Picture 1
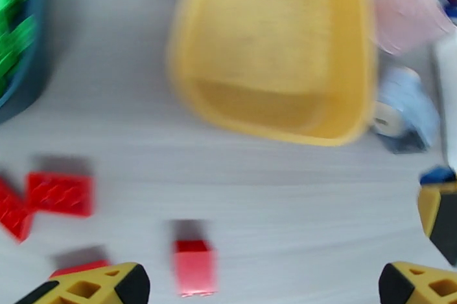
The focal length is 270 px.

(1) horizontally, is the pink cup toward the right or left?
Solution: Right
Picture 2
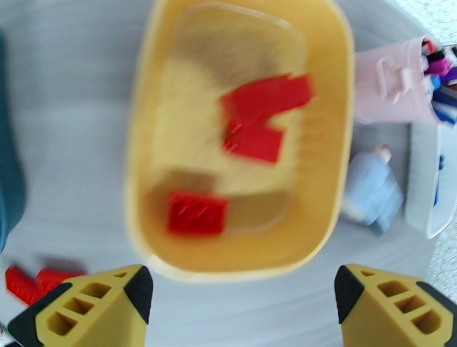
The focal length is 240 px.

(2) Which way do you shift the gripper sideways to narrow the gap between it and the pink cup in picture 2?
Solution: Right
